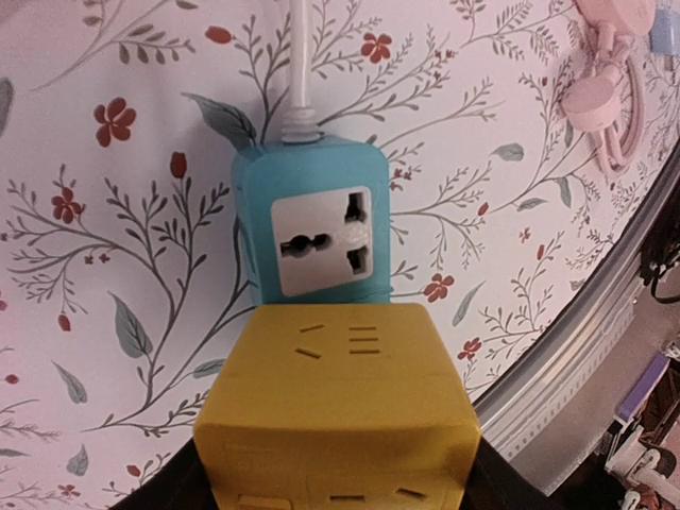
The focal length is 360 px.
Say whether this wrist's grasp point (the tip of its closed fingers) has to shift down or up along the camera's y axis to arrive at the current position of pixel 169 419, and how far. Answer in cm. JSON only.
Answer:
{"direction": "down", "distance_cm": 3.2}

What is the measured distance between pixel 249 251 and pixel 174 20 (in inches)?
3.44

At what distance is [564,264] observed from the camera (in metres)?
0.23

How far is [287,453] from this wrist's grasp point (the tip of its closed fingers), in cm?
3.3

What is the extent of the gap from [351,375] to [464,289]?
13.7cm

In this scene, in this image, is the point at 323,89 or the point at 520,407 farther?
the point at 520,407

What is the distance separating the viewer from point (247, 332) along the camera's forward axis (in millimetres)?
99

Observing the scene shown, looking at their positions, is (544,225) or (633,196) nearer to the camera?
(544,225)

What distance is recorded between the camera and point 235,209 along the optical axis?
134 mm

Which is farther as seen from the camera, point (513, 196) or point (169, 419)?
point (513, 196)

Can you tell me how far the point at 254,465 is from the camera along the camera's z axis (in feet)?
0.21

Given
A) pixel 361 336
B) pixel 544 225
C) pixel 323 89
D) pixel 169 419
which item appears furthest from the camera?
pixel 544 225

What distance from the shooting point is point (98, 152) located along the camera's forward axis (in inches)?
4.21

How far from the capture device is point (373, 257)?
0.13m

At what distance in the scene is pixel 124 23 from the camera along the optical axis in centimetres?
9.4

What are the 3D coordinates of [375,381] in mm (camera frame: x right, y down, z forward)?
(8, 29, 75)

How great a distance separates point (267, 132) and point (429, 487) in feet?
0.40

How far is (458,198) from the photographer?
0.17m

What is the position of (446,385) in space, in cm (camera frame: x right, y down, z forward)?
(2.4, 3.0, 7.3)

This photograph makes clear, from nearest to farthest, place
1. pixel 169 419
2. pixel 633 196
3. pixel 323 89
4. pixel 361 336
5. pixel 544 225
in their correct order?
pixel 361 336 → pixel 323 89 → pixel 169 419 → pixel 544 225 → pixel 633 196

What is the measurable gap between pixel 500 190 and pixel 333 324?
0.13 metres

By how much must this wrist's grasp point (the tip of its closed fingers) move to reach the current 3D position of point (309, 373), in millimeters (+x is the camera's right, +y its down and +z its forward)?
(-7, -24, -13)

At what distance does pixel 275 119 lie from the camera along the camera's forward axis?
12.8cm

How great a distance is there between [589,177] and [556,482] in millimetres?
638

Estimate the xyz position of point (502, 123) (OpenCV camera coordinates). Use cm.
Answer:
(8.6, -6.5, 16.8)

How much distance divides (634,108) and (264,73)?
292 mm

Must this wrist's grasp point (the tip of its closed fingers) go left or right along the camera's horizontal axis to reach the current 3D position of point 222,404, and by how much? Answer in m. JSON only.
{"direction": "left", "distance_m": 0.024}
